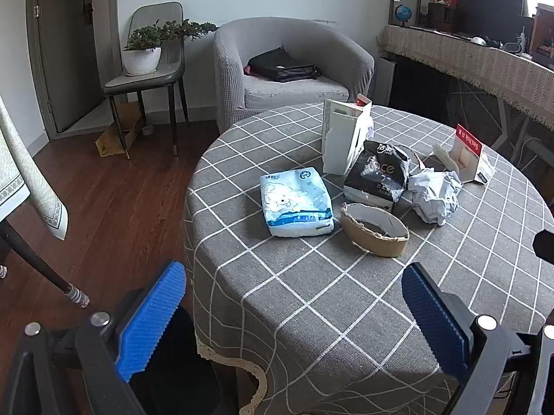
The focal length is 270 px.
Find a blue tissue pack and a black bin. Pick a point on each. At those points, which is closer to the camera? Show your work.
Blue tissue pack: pixel (297, 201), depth ≈ 23.4 cm
Black bin: pixel (178, 380), depth ≈ 48.2 cm
Comparison: 23.4 < 48.2
Closer: blue tissue pack
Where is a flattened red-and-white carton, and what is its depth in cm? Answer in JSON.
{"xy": [464, 157], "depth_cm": 31.7}
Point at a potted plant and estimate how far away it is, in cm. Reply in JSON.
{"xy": [146, 47], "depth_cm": 106.0}
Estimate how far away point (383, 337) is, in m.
0.15
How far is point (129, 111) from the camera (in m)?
1.51
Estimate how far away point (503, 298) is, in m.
0.16
